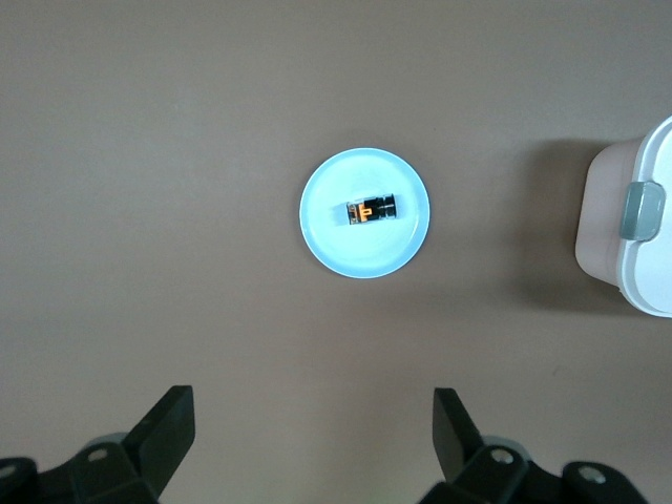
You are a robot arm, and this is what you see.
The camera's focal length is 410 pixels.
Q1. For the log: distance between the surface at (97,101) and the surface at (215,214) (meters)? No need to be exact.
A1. About 0.23 m.

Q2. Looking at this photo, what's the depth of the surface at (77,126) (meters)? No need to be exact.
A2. 0.58 m or so.

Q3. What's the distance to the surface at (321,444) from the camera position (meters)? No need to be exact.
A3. Depth: 0.65 m.

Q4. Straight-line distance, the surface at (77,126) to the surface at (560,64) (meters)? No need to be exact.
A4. My estimate is 0.70 m.

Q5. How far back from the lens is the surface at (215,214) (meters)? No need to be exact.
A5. The surface at (215,214) sits about 0.60 m away.

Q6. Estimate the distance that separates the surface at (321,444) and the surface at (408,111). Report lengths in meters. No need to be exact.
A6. Close to 0.53 m.

